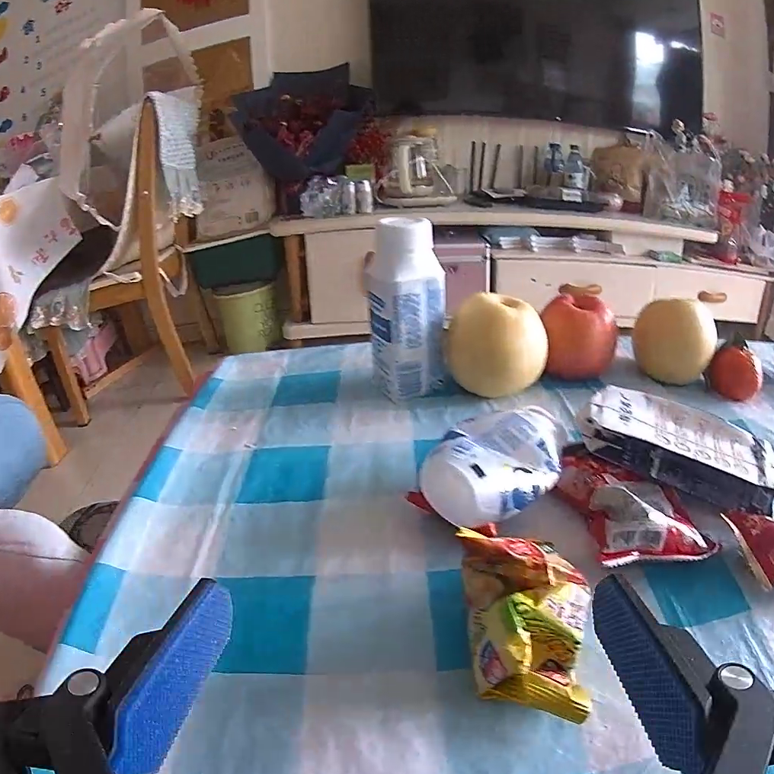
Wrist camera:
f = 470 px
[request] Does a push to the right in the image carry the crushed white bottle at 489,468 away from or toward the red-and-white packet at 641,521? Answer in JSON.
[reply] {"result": "toward"}
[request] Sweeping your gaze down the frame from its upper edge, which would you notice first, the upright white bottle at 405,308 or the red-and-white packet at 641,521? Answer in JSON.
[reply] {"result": "the upright white bottle"}
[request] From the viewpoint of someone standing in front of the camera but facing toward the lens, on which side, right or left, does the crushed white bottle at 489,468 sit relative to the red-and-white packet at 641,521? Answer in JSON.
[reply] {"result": "right"}
